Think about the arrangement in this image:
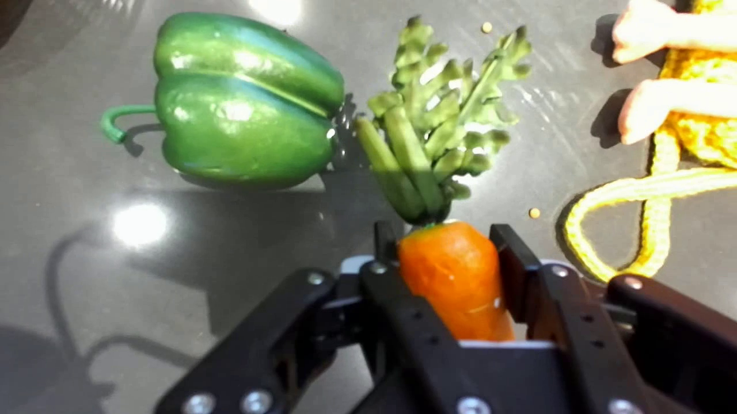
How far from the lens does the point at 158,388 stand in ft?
0.83

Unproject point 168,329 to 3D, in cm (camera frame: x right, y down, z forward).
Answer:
(-12.0, 7.2, 25.2)

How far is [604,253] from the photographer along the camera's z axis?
0.831 ft

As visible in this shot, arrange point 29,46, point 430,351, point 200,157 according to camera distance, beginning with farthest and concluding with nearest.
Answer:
1. point 29,46
2. point 200,157
3. point 430,351

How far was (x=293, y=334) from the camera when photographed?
9.7 centimetres

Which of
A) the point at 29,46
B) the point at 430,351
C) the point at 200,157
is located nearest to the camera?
the point at 430,351

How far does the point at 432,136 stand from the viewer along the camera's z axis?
160 mm

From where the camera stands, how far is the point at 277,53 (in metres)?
0.18

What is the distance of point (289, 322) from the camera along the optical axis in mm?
99

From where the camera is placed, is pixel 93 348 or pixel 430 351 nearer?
pixel 430 351

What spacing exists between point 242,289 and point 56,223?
0.11 m

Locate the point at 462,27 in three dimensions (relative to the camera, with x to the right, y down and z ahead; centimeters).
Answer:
(5.3, -10.6, 24.6)

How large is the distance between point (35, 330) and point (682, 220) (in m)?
0.39

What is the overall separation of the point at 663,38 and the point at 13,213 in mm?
374

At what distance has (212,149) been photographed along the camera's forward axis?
0.572 feet

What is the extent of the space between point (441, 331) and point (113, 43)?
0.832 feet

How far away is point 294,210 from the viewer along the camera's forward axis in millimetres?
250

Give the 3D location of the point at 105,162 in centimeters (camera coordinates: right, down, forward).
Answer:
(-15.4, -2.7, 24.6)

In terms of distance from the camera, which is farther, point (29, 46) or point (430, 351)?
point (29, 46)

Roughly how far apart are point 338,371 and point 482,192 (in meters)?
0.14

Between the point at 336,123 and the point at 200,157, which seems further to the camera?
the point at 336,123

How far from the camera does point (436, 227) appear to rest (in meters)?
0.15

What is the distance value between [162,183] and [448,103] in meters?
0.18
